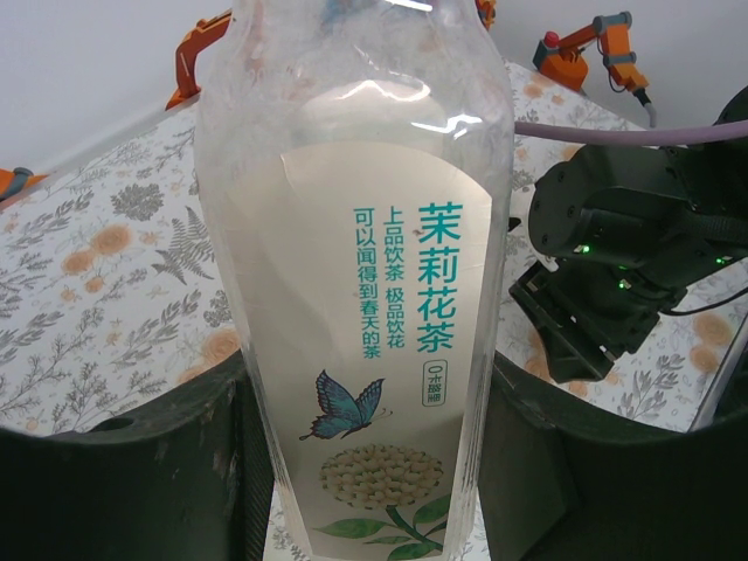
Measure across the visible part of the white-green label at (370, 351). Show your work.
Real size ≈ 4.6 cm
Edge pixels: (254, 343), (472, 358)
Size in pixels = sqrt((472 - 254)^2 + (358 - 343)^2) = 219 px
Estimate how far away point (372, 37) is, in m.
0.076
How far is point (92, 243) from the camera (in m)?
0.507
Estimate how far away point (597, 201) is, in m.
0.246
